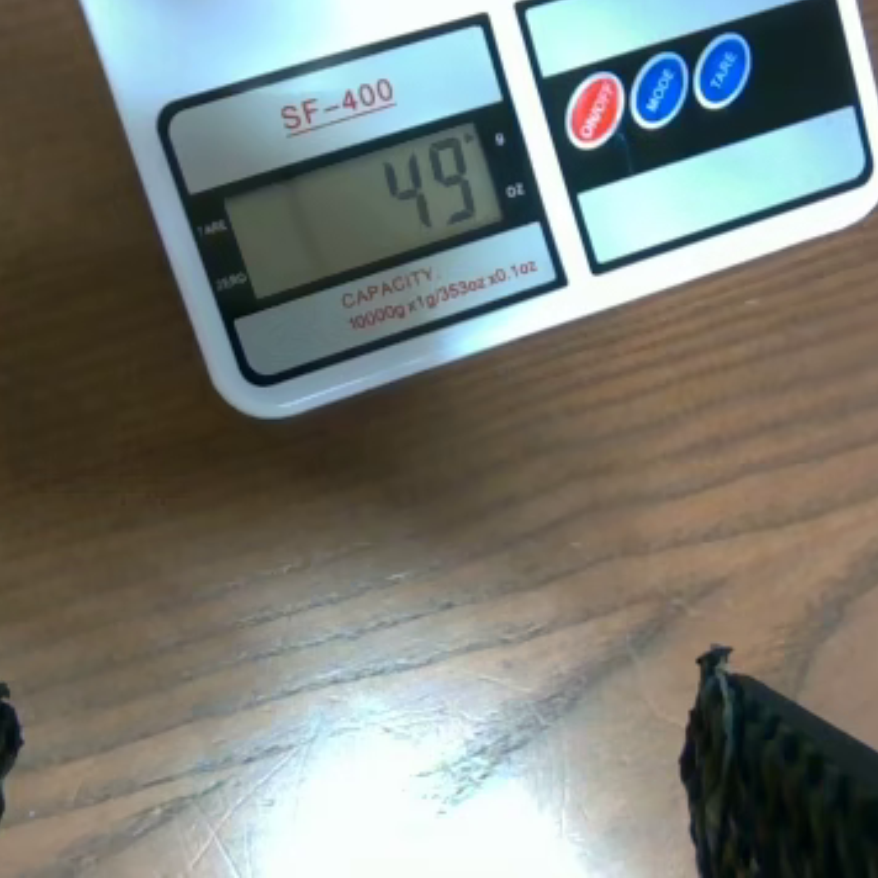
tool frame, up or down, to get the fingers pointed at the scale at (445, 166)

up

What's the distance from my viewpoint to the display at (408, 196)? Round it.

6 in

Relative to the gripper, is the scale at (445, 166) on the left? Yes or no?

no

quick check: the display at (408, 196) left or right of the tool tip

right

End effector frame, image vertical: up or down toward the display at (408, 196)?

up

